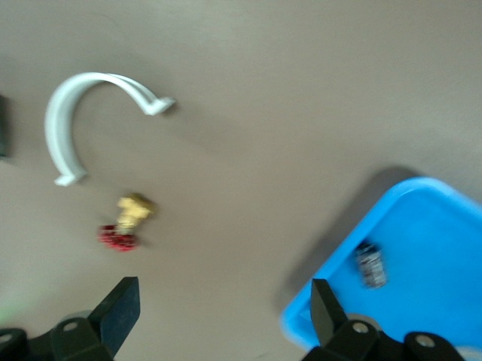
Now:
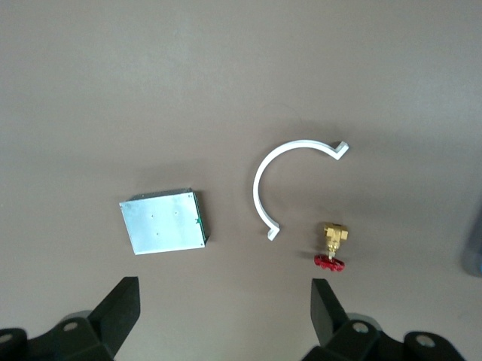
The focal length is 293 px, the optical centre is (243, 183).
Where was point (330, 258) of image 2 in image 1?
[121, 233]
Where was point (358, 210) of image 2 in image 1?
[172, 190]
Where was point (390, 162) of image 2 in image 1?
[222, 146]
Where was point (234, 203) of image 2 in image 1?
[41, 126]
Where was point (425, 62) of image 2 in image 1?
[295, 26]
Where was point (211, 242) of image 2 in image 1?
[10, 162]
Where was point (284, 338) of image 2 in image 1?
[71, 302]
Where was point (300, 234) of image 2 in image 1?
[105, 192]
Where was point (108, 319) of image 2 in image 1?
on the gripper
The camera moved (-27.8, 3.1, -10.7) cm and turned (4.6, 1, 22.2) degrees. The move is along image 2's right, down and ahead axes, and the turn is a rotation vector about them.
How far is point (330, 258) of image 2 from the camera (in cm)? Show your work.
Match in image 1: (121, 233)
Lens distortion: small
Without the rotation = (121, 233) rotated by (-4.6, -1, -22.2) degrees = (146, 303)
Shift in x = 146 - 330 = -184 px
Pixels from centre = 146 - 243 = -97 px
Depth = (focal length × move right - pixels from centre × move ahead) / shift = (293 × (-27.8) - (-97) × (-10.7)) / (-184) = (-8145.4 - 1037.9) / (-184) = -9183.3 / (-184) = 49.9 cm
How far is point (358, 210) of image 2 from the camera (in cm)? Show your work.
Match in image 1: (172, 190)
Lens distortion: small
Without the rotation = (172, 190) rotated by (-4.6, -1, -22.2) degrees = (179, 241)
Shift in x = 179 - 358 = -179 px
Pixels from centre = 179 - 243 = -64 px
Depth = (focal length × move right - pixels from centre × move ahead) / shift = (293 × (-27.8) - (-64) × (-10.7)) / (-179) = (-8145.4 - 684.8) / (-179) = -8830.2 / (-179) = 49.3 cm
